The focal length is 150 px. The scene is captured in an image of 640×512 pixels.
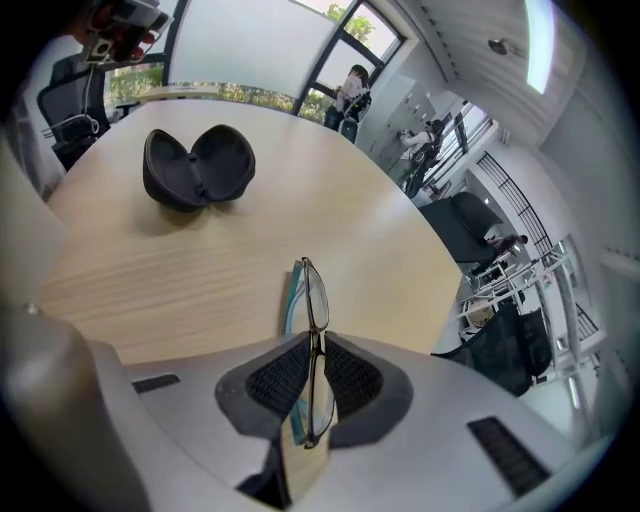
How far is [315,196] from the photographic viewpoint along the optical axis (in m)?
0.252

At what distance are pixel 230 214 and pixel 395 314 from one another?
246 millimetres

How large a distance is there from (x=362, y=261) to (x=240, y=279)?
16.2 cm

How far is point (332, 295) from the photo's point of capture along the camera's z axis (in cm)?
16.1

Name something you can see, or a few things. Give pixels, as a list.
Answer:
- folded glasses (311,299)

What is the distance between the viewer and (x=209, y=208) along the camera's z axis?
0.145 metres

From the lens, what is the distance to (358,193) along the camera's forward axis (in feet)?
1.122

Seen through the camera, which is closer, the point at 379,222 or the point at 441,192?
the point at 379,222

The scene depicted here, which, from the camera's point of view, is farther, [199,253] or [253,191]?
[253,191]

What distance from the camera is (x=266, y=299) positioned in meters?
0.132

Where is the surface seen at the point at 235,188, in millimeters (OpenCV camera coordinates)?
(-89, -77, 142)

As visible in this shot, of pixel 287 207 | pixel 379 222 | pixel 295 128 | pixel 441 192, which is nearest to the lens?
pixel 287 207

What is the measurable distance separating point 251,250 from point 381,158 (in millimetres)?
2850

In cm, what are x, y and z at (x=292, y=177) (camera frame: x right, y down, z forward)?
(-4.7, -15.1, 25.6)

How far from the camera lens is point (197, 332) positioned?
0.090 metres

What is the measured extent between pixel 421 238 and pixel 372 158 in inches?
94.16

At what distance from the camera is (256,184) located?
203 mm

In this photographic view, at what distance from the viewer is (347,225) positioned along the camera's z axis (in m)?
0.247
